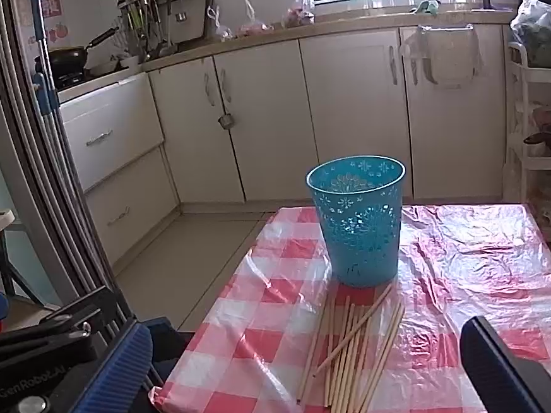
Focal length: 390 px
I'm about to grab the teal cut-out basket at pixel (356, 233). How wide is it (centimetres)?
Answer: roughly 11.2 centimetres
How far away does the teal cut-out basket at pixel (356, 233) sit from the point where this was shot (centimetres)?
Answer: roughly 50.6 centimetres
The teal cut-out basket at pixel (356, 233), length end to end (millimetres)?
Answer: roughly 193 millimetres
